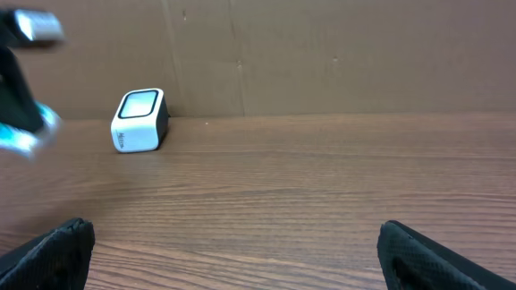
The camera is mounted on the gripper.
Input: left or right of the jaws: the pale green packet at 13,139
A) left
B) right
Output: A)
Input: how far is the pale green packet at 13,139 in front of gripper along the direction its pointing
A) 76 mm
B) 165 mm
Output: B)
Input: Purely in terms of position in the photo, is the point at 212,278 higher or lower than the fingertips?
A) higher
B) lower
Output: B)
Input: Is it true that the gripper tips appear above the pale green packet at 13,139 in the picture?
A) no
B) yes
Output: A)
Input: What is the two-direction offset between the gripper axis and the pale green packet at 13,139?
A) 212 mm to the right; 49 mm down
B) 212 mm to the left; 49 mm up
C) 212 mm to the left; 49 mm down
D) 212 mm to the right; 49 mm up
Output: C)
